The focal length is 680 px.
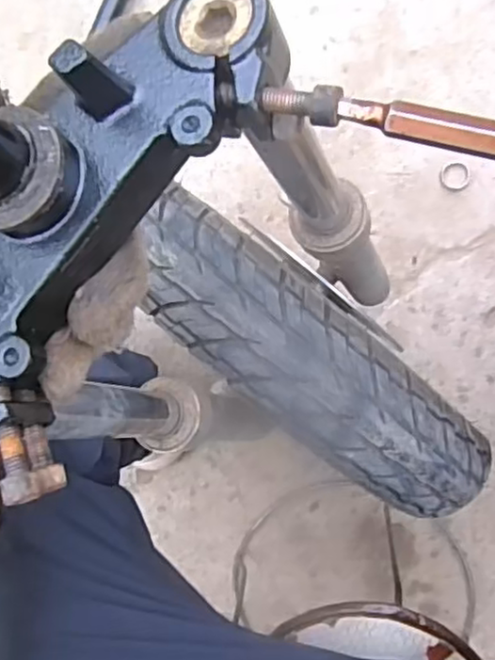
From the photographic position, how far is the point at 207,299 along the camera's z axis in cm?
39.2

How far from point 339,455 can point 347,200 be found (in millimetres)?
150

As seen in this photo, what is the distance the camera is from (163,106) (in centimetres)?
21.3

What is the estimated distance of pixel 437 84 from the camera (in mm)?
762

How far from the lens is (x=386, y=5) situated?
0.743m

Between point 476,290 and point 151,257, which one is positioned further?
point 476,290

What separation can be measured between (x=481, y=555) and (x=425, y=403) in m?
0.462

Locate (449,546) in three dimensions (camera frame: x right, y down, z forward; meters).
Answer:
(0.231, 0.248, 0.790)

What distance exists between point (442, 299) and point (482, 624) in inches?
15.08

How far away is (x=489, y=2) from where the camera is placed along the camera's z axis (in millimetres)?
734

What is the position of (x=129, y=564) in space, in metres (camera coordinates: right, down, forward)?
(-0.078, 0.154, 0.444)

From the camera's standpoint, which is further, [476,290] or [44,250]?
[476,290]

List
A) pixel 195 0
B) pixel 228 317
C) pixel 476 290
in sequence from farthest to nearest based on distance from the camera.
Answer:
pixel 476 290 → pixel 228 317 → pixel 195 0

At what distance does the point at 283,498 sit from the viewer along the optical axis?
798 millimetres

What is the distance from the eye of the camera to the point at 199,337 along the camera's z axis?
400 mm

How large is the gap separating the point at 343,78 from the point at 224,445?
440 mm

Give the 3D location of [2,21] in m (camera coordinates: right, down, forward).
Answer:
(-0.283, -0.357, 0.767)

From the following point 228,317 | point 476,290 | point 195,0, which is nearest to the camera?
point 195,0

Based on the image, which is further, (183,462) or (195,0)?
(183,462)

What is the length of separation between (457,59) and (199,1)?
0.623 m

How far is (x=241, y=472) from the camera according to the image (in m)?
0.798

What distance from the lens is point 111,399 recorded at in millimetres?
321

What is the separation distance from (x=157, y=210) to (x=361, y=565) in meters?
0.546
